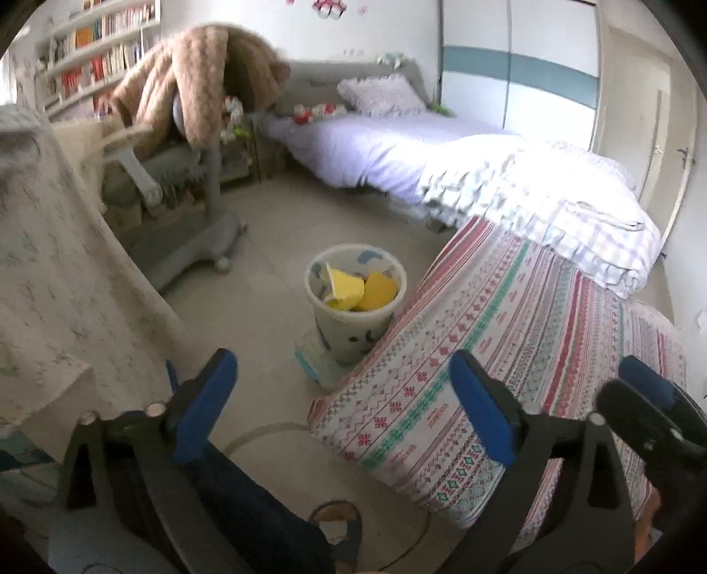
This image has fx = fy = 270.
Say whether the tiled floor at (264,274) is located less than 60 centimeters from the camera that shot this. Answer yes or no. No
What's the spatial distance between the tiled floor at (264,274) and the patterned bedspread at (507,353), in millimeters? About 790 millimeters
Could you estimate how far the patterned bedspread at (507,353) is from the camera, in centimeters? About 32.4 centimeters
